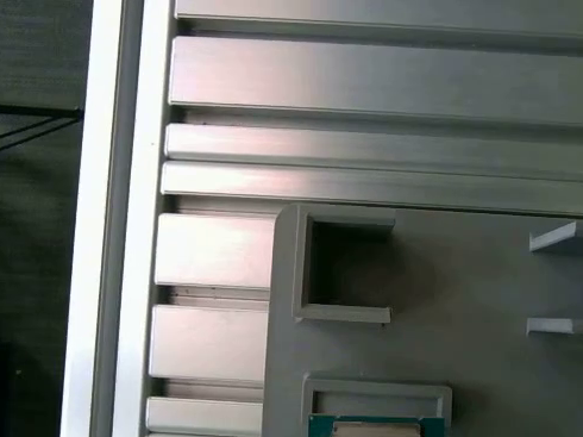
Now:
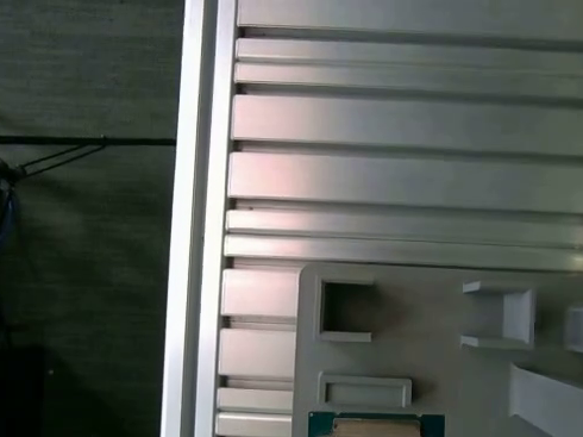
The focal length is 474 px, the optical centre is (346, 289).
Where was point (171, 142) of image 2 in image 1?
hidden
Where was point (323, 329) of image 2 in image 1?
[307, 299]
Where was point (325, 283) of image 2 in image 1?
[312, 223]
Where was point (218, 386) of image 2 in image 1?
[148, 394]
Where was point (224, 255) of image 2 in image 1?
[161, 193]
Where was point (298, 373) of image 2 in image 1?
[270, 375]
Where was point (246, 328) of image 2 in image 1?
[194, 304]
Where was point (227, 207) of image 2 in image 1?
[168, 121]
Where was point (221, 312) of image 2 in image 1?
[156, 280]
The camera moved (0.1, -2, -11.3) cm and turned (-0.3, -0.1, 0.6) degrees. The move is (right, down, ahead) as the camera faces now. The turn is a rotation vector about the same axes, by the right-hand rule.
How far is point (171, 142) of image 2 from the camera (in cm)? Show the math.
In image 1: hidden, so can't triangulate
Estimated depth ≈ 119.7 cm
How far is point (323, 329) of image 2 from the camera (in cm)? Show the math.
In image 1: (307, 299)
Lens distortion: small
Corrected for the turn = (307, 299) rotated by (0.3, 0.1, -0.6) degrees = (308, 297)
Disparity in y = 297 − 329 = -32 px
Pixels from centre = 297 − 289 = 8 px
Depth = (focal length × move down − pixels from centre × move ahead) / disparity = (474 × (-2) − 8 × (-11.3)) / (-32) = (-948 − (-90.4)) / (-32) = -857.6 / (-32) = 26.8 cm
